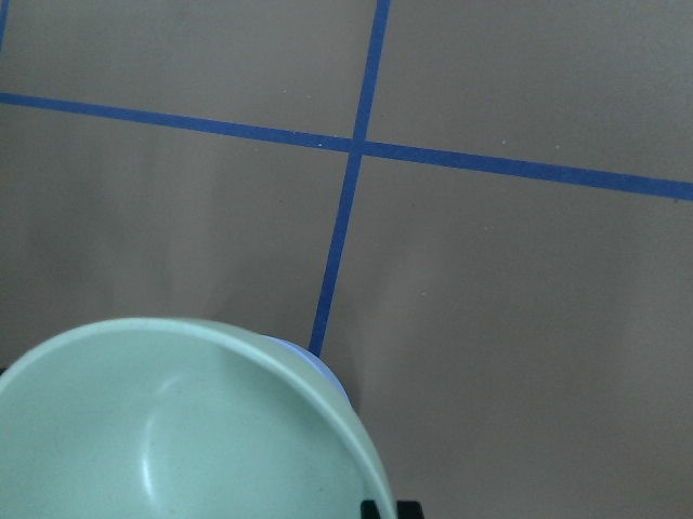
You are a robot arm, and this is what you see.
depth of the spot at column 155, row 115
(in metres) Roughly is fine.
Answer:
Around 0.42 metres.
depth of the spot at column 504, row 382
(in metres) Roughly is fine.
Answer:
Around 0.32 metres.
depth of the spot at column 689, row 373
(in metres) Roughly is fine.
Answer:
Around 0.28 metres.
depth of the spot at column 569, row 39
(in metres) Roughly is fine.
Answer:
Around 0.31 metres.
depth of the spot at column 373, row 390
(in metres) Roughly is fine.
Answer:
Around 0.35 metres.
depth of the spot at column 211, row 446
(in metres) Roughly is fine.
Answer:
Around 0.19 metres.
